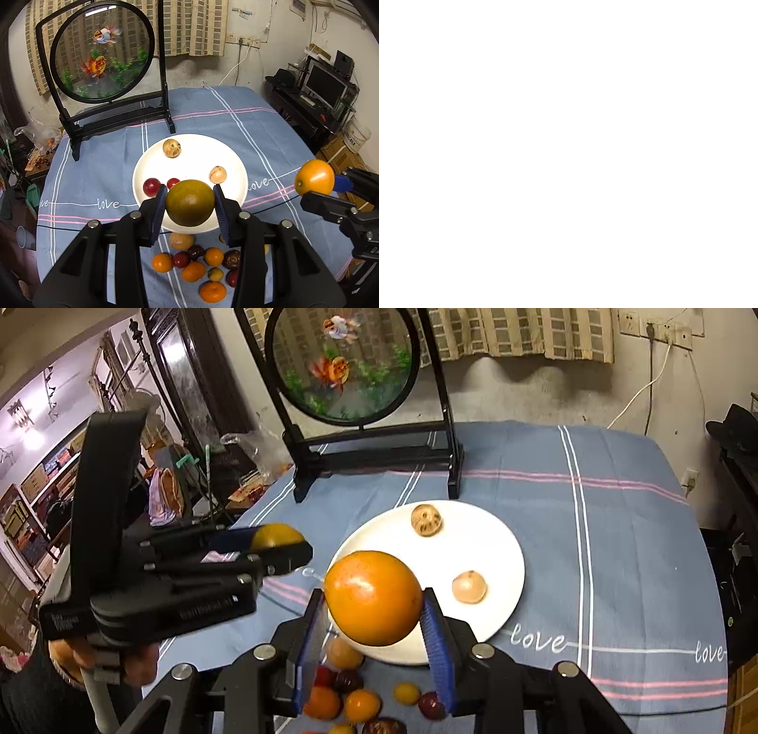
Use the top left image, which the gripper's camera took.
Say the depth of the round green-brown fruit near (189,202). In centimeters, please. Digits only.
9.6

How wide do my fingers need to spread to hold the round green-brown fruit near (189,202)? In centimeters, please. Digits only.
3.6

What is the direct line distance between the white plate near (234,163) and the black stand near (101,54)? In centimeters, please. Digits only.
44.1

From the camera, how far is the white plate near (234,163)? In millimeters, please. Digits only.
343

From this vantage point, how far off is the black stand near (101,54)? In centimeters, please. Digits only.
26.2

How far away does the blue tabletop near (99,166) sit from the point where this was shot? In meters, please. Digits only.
0.351

